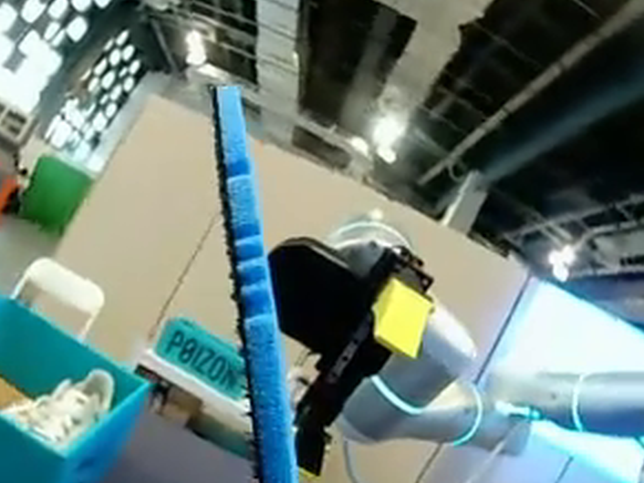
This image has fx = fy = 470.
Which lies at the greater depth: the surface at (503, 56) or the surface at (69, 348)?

the surface at (503, 56)

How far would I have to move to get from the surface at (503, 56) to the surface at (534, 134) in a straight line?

1.19 meters

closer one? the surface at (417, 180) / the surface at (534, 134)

the surface at (534, 134)

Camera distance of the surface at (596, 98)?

4.87 meters

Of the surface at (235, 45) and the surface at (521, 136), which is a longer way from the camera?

the surface at (235, 45)

